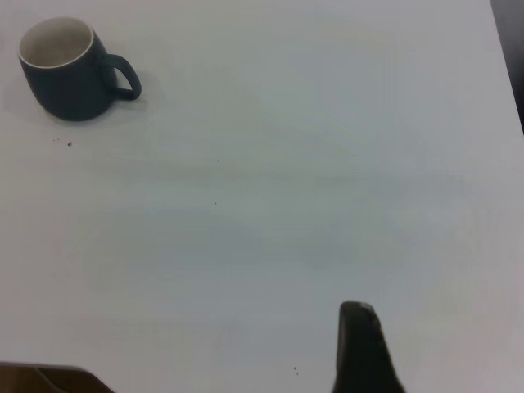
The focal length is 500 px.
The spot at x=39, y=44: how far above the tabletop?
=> approximately 7.6 centimeters
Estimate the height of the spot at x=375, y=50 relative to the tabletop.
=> approximately 0.0 centimeters
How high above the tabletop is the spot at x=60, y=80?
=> approximately 7.0 centimeters
